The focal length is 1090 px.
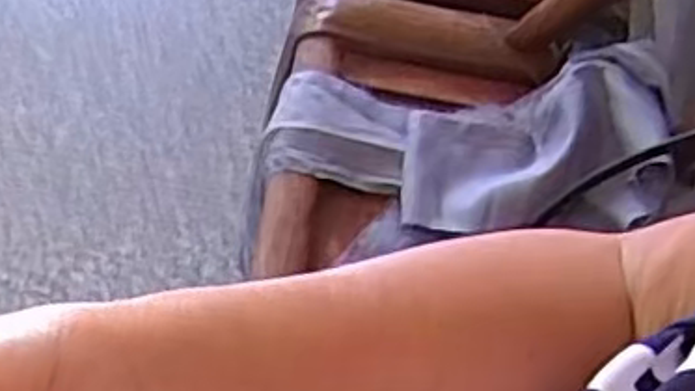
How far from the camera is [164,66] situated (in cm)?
122.7

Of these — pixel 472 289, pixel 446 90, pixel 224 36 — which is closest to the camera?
pixel 472 289

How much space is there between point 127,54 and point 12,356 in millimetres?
1012

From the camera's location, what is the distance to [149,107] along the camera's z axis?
117.8cm

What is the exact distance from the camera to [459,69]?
2.693 feet

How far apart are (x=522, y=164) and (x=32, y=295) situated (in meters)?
0.491

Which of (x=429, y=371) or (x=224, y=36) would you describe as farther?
(x=224, y=36)

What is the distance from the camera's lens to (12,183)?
1.084 m

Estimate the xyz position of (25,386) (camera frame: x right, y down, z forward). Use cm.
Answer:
(-7.3, 4.3, 24.6)

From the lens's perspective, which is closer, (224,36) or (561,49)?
(561,49)

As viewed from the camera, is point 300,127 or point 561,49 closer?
point 300,127

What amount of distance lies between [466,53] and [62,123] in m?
0.503

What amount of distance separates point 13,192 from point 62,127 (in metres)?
0.098

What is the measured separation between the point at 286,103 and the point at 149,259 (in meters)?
0.334

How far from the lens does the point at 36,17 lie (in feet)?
4.028

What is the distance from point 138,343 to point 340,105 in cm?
51.9

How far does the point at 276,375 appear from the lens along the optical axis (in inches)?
11.57

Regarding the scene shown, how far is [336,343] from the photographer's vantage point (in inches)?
12.23

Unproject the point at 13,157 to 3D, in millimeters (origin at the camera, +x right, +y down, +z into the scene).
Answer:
(-343, -39, 1107)

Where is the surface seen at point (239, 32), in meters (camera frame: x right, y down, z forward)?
(-0.127, -0.191, 1.268)

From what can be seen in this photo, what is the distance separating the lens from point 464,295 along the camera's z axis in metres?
0.354

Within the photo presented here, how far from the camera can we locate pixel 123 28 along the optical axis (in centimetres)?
124.3

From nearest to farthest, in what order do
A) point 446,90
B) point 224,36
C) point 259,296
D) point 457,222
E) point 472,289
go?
point 259,296 < point 472,289 < point 457,222 < point 446,90 < point 224,36
